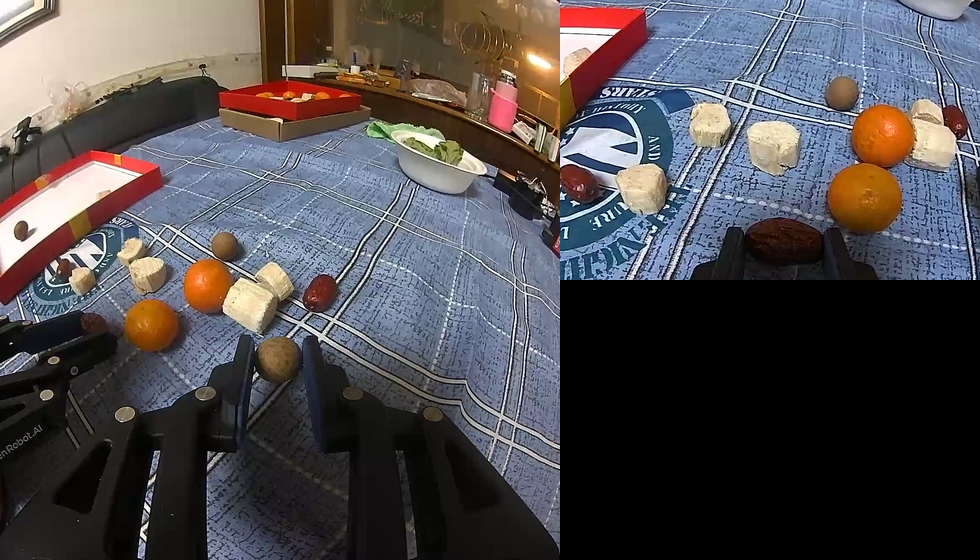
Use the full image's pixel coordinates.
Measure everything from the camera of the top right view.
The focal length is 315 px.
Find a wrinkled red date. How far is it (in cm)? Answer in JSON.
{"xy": [784, 247], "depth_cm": 11.4}
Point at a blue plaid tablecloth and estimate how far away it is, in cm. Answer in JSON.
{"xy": [876, 50], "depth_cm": 26.4}
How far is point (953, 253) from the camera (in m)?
0.14
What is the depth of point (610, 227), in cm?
13.4
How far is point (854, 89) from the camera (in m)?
0.20
